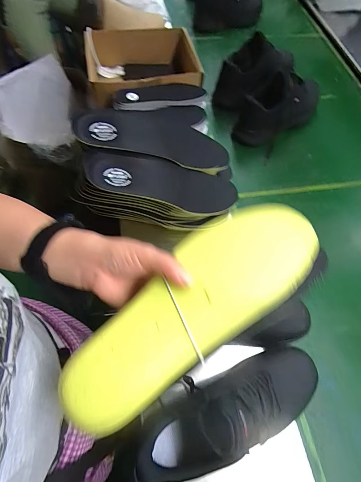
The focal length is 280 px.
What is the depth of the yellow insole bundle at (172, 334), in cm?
26.2
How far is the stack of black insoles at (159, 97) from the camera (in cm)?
67.5
